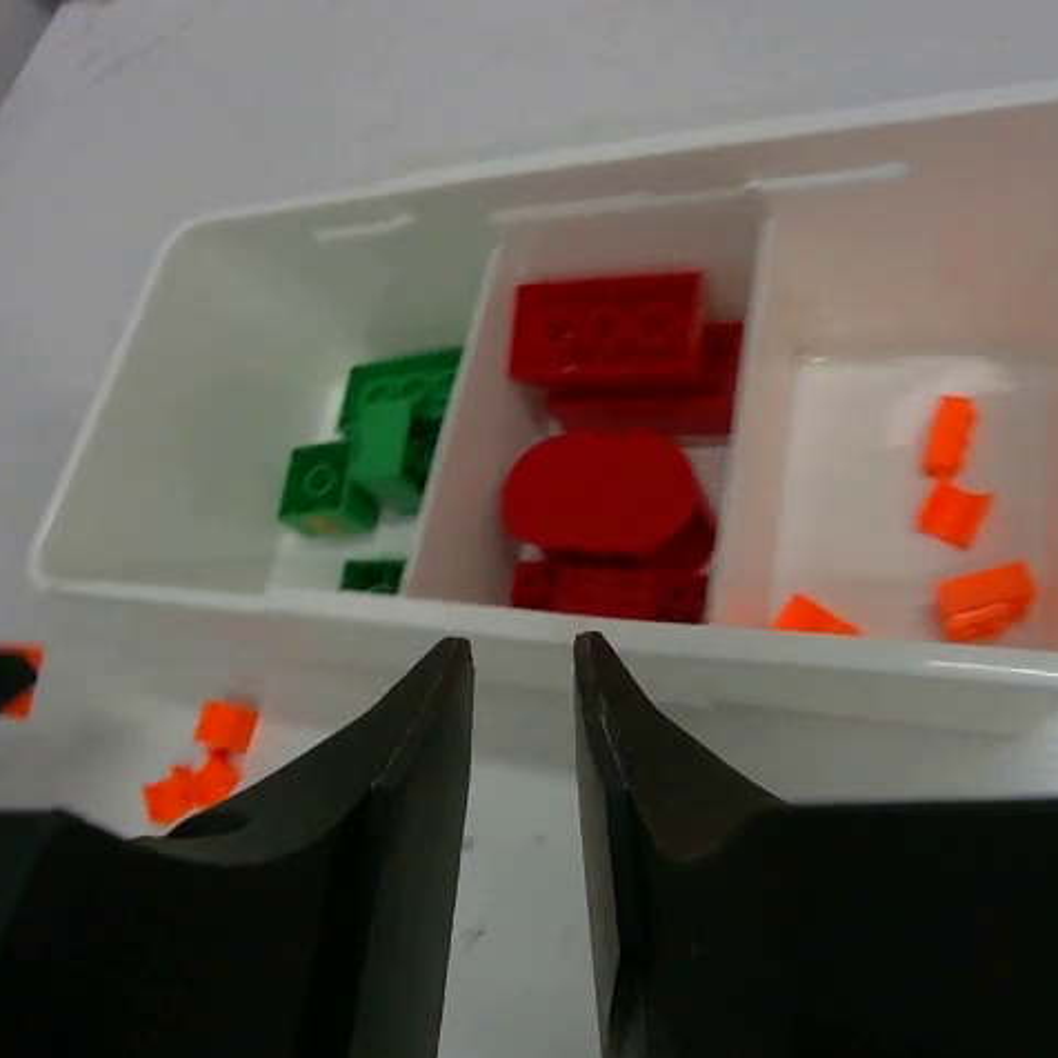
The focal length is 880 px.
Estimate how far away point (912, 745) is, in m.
0.241
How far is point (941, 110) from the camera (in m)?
0.207
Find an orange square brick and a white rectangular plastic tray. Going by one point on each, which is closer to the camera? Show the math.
Orange square brick: pixel (225, 723), depth ≈ 31.7 cm
White rectangular plastic tray: pixel (907, 254), depth ≈ 24.6 cm
Comparison: 24.6 < 31.7
Closer: white rectangular plastic tray
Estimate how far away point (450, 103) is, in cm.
43.1
